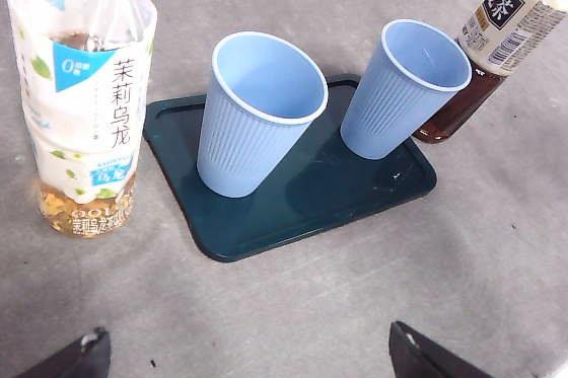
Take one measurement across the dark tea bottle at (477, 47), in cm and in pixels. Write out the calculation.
True size ≈ 5.7 cm
Opposite edges: (461, 32), (507, 75)
Size in the image = √((507 − 461)² + (75 − 32)²) = 63 px
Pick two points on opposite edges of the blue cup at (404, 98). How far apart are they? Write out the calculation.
True size ≈ 7.1 cm
Opposite edges: (371, 60), (424, 120)
Size in the image = √((424 − 371)² + (120 − 60)²) = 80 px
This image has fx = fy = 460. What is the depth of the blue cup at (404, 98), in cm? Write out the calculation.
Depth = focal length × true size / size in the image = 460 × 7.1 / 80 = 40.8 cm
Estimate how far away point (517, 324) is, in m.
0.414
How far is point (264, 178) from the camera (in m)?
0.370
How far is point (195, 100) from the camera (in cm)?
41.8
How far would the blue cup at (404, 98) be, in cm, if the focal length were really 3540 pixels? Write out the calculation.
Depth = focal length × true size / size in the image = 3540 × 7.1 / 80 = 314.2 cm
